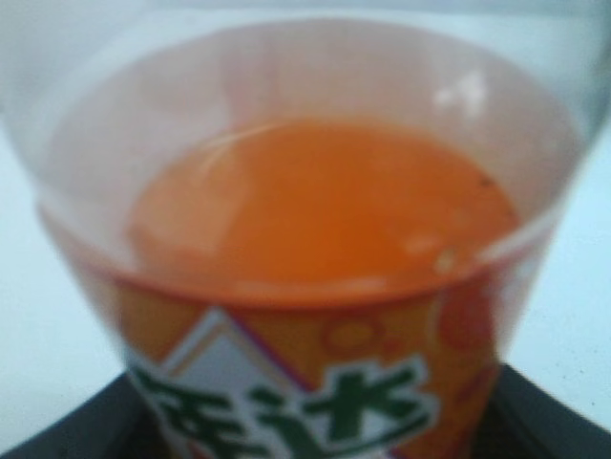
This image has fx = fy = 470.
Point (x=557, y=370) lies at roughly 21 cm from the camera.
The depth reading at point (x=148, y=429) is 8 cm.
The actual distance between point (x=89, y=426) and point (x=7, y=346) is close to 19 cm.
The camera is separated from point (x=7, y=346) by 23 cm.
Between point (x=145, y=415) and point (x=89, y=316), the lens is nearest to point (x=145, y=415).
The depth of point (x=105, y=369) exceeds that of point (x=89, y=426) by 14 cm.
